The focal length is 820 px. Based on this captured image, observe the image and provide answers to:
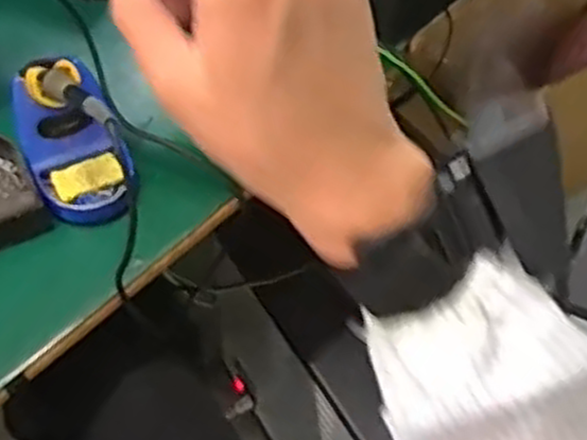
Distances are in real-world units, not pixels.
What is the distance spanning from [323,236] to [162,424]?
1.349ft

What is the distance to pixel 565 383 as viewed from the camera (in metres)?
0.308

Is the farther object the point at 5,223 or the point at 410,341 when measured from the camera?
the point at 5,223

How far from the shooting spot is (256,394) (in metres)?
1.286

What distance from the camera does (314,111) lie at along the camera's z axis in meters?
0.289

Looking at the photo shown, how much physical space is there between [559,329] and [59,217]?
427 millimetres

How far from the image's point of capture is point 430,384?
30.4 centimetres

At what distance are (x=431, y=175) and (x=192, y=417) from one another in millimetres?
409

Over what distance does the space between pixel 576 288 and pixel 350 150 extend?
2.469ft

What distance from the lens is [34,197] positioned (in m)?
0.628

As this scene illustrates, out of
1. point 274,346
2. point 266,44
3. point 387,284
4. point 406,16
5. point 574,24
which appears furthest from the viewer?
point 574,24

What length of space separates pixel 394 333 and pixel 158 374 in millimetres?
397

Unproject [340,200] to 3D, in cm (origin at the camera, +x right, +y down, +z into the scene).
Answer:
(1.7, -0.7, 29.9)

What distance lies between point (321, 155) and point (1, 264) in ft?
1.370

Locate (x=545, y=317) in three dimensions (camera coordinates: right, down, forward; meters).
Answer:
(0.092, 0.036, 0.314)

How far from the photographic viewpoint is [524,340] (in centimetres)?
30.7

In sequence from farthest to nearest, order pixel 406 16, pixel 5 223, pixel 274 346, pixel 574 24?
pixel 574 24 > pixel 274 346 > pixel 406 16 > pixel 5 223

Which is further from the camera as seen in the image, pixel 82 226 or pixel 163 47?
pixel 82 226

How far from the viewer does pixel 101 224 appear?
64.2 centimetres

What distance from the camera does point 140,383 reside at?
67.3 centimetres

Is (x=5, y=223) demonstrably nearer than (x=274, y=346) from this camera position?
Yes

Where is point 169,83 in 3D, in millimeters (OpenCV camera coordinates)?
(-46, -51, 300)

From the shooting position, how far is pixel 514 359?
0.304 m
